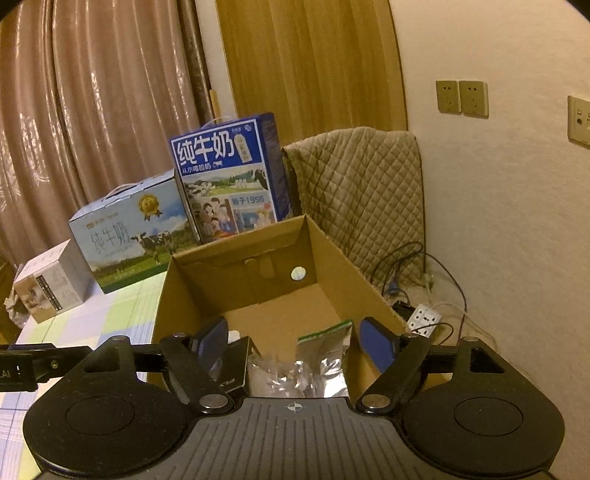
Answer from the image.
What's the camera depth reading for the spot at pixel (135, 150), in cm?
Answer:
127.1 centimetres.
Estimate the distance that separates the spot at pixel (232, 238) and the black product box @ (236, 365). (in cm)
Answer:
20.1 centimetres.
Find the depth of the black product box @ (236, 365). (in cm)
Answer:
24.4 centimetres.
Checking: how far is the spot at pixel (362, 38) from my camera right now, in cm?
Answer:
57.9 centimetres.
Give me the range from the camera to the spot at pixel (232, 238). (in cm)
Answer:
39.4 centimetres.
